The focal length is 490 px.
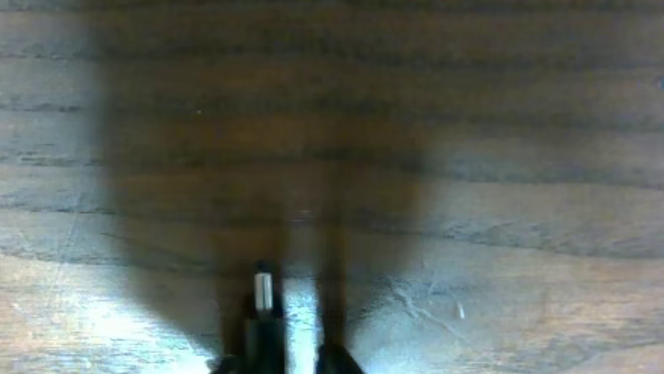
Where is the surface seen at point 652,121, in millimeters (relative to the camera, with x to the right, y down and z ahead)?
(46, -9, 77)

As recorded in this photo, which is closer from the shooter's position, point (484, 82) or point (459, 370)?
point (484, 82)

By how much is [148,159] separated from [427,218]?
0.045m

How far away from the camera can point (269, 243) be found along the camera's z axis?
81 millimetres

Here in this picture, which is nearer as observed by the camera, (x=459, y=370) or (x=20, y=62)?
(x=20, y=62)

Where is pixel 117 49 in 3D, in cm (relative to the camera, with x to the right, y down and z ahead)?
(-3.0, -1.9, 6.6)

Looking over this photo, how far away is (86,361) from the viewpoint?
0.295ft

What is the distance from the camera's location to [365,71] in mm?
71

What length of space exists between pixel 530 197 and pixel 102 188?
6.8cm

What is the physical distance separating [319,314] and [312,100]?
1.54 inches

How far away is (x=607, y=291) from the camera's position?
0.296 ft

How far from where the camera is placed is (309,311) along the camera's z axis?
8.8 centimetres

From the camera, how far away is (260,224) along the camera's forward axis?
8.0 cm

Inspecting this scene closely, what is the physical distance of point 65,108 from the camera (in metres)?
0.069

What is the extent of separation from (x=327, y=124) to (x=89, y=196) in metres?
0.040

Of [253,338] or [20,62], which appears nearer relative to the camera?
[20,62]

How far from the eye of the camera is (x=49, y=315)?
85 mm

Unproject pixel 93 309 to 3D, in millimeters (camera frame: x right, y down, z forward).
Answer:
(-44, 23, 85)

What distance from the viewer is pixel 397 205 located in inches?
3.15

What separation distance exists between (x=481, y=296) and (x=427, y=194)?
23 millimetres

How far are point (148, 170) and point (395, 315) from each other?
50mm
